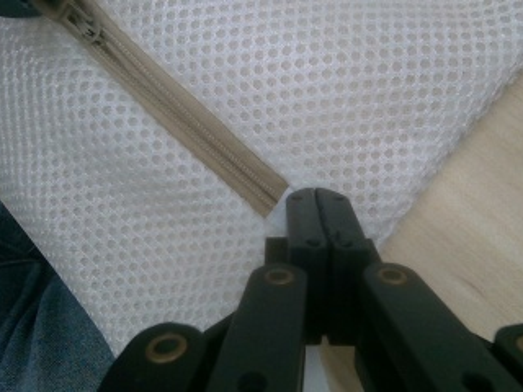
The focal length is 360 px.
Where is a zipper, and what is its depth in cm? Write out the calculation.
Location: (177, 110)
Edges: (148, 110), (176, 80)
Size in pixels = sqrt((176 - 148)^2 + (110 - 80)^2) = 41 px
Real size ≈ 1.4 cm
Depth = focal length * real size / size in pixels = 360 * 1.4 / 41 = 12.3 cm
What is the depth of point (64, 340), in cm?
18.0
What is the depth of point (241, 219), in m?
0.107
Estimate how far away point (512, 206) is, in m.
0.099
